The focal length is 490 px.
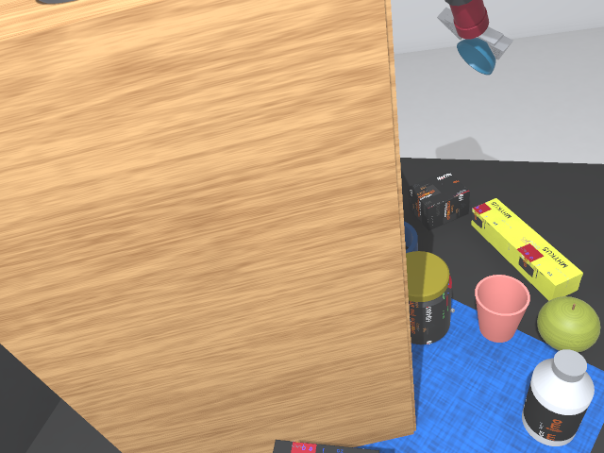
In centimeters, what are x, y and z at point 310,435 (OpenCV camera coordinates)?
(0.9, 24.4, 56.8)

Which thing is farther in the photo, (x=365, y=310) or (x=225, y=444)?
(x=225, y=444)

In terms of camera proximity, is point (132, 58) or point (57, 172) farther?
point (57, 172)

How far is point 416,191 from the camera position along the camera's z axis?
84.2 cm

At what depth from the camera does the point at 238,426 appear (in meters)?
0.53

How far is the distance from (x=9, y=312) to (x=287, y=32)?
0.29 m

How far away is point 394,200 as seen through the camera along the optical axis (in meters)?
0.34

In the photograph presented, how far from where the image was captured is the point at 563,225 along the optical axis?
79.7 centimetres

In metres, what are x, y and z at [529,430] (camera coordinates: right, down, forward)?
(0.269, 0.241, 0.575)

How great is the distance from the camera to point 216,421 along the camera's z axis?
20.26 inches

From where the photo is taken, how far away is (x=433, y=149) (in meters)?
2.52

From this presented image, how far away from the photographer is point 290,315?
41.0 centimetres

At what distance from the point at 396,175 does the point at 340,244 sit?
0.07m

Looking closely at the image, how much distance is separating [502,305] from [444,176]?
0.26m

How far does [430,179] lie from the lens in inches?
33.71

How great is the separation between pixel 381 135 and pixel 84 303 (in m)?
0.25

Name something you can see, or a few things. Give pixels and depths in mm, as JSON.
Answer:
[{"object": "bottle", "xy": [558, 398], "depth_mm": 503}, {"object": "cup", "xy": [500, 301], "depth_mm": 681}, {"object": "bowl", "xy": [476, 57], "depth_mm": 961}, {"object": "jar", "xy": [427, 296], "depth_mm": 614}]
